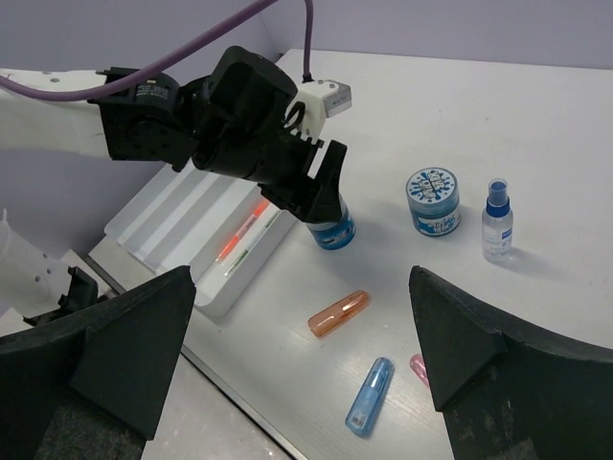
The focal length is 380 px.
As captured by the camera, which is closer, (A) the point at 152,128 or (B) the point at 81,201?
(A) the point at 152,128

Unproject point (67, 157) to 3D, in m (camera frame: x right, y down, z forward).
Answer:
(-0.475, -0.134, 0.715)

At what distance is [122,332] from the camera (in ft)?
0.311

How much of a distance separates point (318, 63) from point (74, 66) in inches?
19.69

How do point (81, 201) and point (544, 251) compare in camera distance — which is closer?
point (544, 251)

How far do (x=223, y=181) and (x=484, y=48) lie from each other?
53.3 cm

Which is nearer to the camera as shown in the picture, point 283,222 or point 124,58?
point 283,222

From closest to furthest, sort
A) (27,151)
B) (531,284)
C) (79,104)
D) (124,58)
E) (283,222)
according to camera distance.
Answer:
(79,104) → (531,284) → (283,222) → (27,151) → (124,58)

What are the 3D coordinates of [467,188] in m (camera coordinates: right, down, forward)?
(0.219, -0.056, 0.535)

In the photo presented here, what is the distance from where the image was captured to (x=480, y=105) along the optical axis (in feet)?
2.039

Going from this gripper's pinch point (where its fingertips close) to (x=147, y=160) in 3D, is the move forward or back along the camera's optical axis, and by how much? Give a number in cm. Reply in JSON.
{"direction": "forward", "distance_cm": 18.7}

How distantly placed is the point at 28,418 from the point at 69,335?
0.017 m

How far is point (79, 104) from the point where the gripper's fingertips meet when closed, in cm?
26.1

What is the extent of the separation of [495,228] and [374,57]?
557 mm

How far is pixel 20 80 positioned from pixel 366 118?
20.97 inches

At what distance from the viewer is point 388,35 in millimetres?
767

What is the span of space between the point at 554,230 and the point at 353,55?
595 millimetres

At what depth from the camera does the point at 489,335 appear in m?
0.080

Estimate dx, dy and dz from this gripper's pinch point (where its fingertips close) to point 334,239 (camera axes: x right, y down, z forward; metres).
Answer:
(0.034, -0.002, 0.385)

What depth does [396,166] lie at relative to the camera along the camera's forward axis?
0.607 meters

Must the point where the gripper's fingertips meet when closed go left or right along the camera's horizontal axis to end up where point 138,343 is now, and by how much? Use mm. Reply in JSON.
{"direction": "left", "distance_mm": 43}

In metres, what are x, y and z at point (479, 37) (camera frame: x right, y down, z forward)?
(0.291, -0.334, 0.657)

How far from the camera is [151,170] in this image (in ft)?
2.791

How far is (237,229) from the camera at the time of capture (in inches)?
24.90

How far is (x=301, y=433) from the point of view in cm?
42.0

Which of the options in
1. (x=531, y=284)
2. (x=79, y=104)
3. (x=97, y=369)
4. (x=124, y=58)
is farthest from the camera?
(x=124, y=58)

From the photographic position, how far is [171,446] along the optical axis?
458mm
